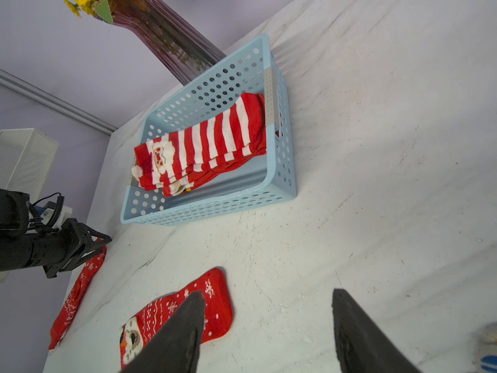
<question>fingers -> the fabric located at [139, 329]: lateral, vertical, depth?</question>
<answer>20.8 centimeters left / 26.7 centimeters down / 14.2 centimeters forward</answer>
<question>Given the gripper's current pointing direction, how far ahead of the fingertips is the blue basket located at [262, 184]?</question>
<answer>12.3 centimeters</answer>
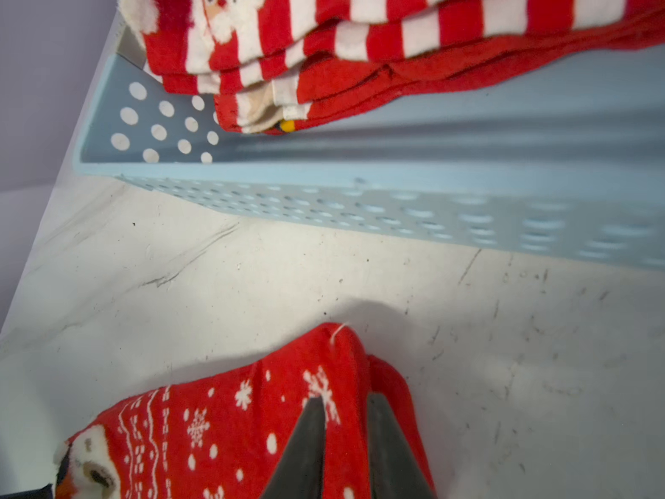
<question>fingers -> the fabric located at [185, 446]: lateral, vertical, depth?</question>
<answer>8.9 centimeters left / 7.5 centimeters down / 3.3 centimeters forward</answer>
<question>Given the gripper's current pointing direction, how far ahead of the fingertips is the blue basket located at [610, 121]?</question>
<answer>5.4 centimeters</answer>
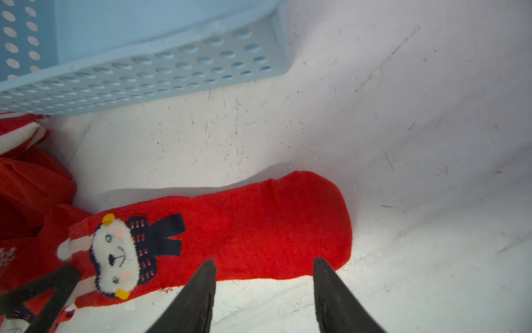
<question>fingers -> the basket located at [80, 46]: lateral, vertical, depth?</question>
<answer>20.4 centimeters left / 10.3 centimeters up / 17.4 centimeters forward</answer>
